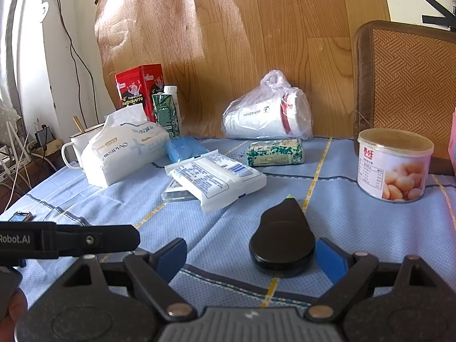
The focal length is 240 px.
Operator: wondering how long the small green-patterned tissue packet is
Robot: 3.0 inches
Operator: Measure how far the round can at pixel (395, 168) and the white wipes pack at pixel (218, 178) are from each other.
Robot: 7.2 inches
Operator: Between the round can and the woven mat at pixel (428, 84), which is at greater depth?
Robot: the woven mat
